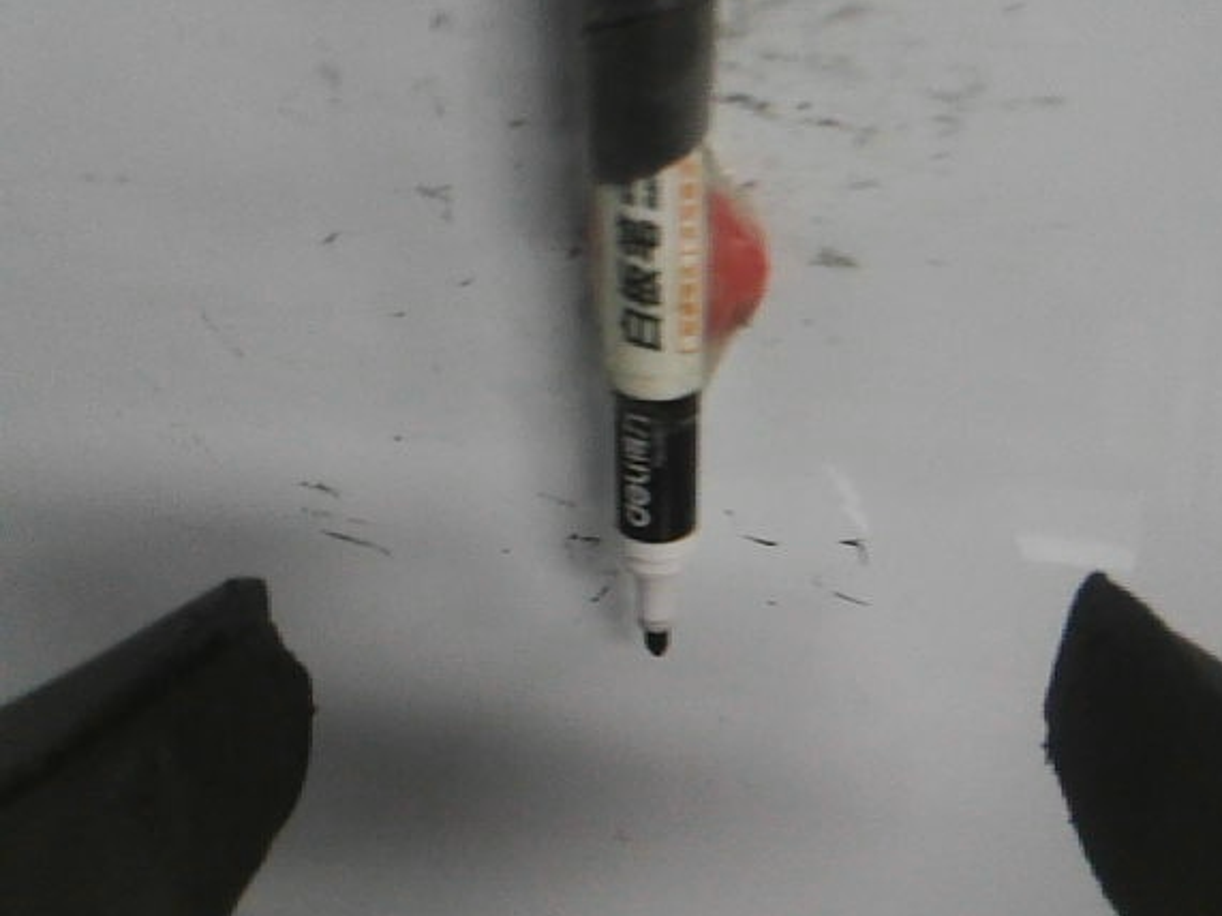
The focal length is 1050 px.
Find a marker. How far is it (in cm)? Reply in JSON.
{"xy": [649, 7], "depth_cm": 13.7}
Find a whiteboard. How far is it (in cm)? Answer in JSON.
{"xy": [1054, 345], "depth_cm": 18.9}
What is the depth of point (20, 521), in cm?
21.7
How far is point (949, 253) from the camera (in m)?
0.180
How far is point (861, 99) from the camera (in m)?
0.168
